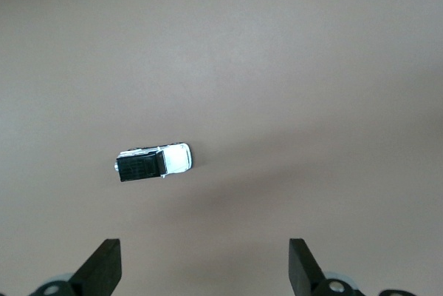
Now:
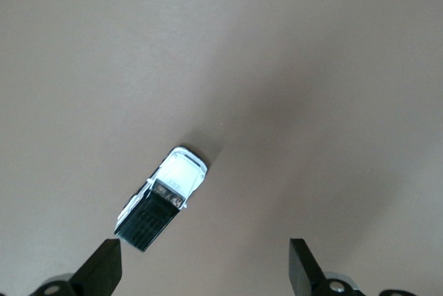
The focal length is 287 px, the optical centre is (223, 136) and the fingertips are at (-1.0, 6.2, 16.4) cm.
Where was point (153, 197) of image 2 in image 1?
[153, 157]
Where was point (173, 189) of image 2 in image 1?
[165, 163]
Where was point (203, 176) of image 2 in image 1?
[185, 169]
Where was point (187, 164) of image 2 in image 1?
[184, 156]
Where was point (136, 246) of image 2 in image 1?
[120, 175]
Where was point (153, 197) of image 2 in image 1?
[154, 157]
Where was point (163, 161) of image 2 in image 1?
[173, 144]
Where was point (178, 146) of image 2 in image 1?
[186, 143]
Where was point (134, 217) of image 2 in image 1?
[133, 159]
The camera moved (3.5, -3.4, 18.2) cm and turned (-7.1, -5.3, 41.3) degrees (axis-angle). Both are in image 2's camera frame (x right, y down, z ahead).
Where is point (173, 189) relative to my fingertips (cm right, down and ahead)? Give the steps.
Match in image 1: (165, 163)
Lens distortion: small
Without the rotation = (165, 163) rotated by (7.1, 5.3, -41.3) degrees = (210, 152)
Disparity in x = 210 - 173 = 37 px
Pixels from centre = 210 - 223 = -13 px
Depth = (focal length * move right - pixels from centre * move ahead) / disparity = (287 * 3.5 - (-13) * 18.2) / 37 = (1004.5 - (-236.6)) / 37 = 1241.1 / 37 = 33.5 cm
Right of the camera = (x - centre x) * depth / focal length = (173 - 223) * 33.5 / 287 = -5.8 cm
Down from the camera = (y - centre y) * depth / focal length = (189 - 136) * 33.5 / 287 = 6.2 cm
From the fingertips = (right, down, depth) - fingertips = (-5.8, 6.2, 33.5) - (-1.0, 6.2, 16.4) = (-4.8, 0.0, 17.1) cm
Between the fingers? no
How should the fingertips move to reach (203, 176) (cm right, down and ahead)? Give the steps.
Match in image 1: (185, 169)
Lens distortion: small
Without the rotation = (185, 169) rotated by (7.1, 5.3, -41.3) degrees = (228, 144)
Disparity in y = 144 - 176 = -32 px
Pixels from centre = 144 - 136 = 8 px
Depth = (focal length * move down - pixels from centre * move ahead) / disparity = (287 * (-3.4) - 8 * 18.2) / (-32) = (-975.8 - 145.6) / (-32) = -1121.4 / (-32) = 35.0 cm
Right of the camera = (x - centre x) * depth / focal length = (203 - 223) * 35.0 / 287 = -2.4 cm
Down from the camera = (y - centre y) * depth / focal length = (176 - 136) * 35.0 / 287 = 4.9 cm
From the fingertips = (right, down, depth) - fingertips = (-2.4, 4.9, 35.0) - (-1.0, 6.2, 16.4) = (-1.4, -1.3, 18.6) cm
Between the fingers? no
